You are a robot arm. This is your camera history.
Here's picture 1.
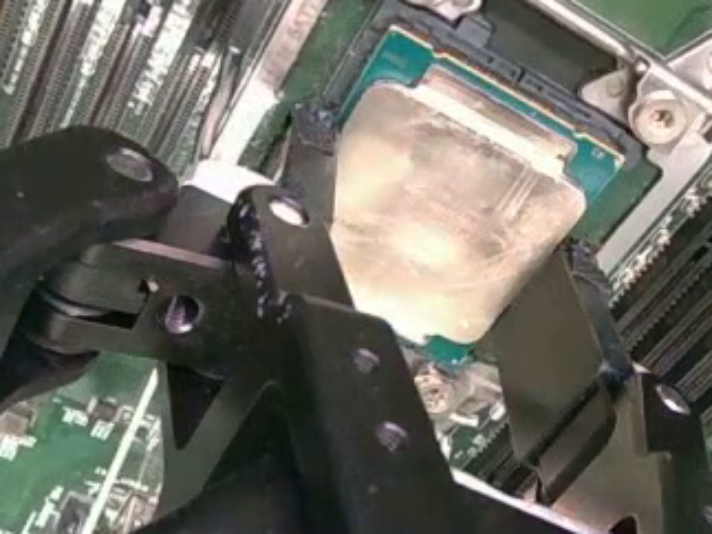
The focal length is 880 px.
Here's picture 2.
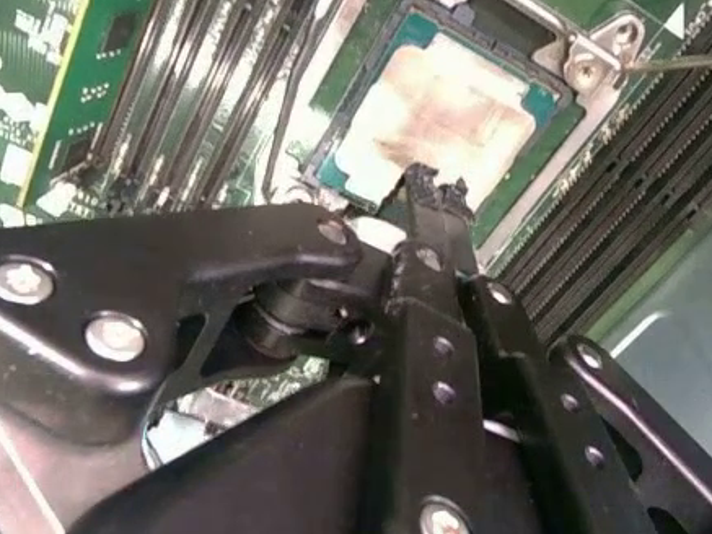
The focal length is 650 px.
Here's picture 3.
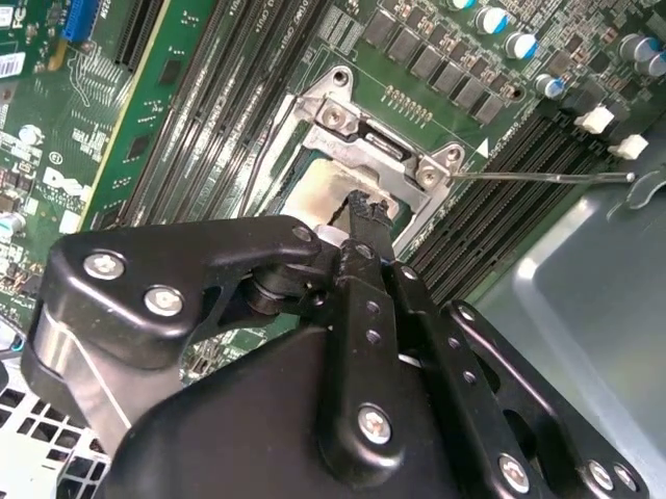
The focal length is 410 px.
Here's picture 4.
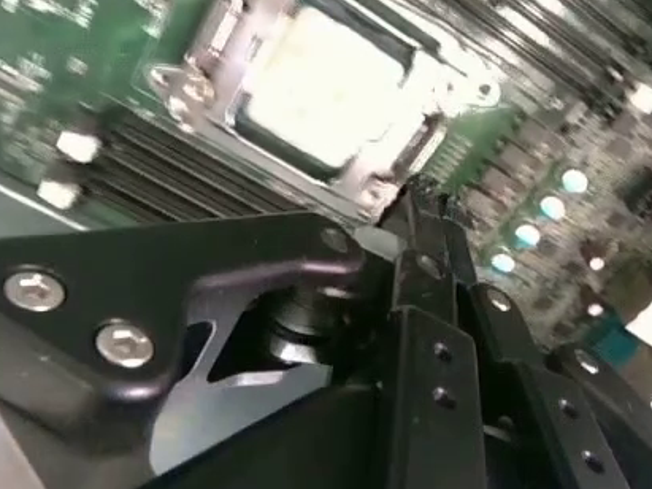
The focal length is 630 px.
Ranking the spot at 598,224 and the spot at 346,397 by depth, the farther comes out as the spot at 598,224.
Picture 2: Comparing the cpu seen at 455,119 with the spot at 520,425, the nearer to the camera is the spot at 520,425.
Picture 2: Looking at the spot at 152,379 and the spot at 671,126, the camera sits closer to the spot at 152,379.
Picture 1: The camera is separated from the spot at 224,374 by 10.7 centimetres.
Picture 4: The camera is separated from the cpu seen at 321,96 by 20.8 centimetres.
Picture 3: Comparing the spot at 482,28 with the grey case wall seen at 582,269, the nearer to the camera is the spot at 482,28.
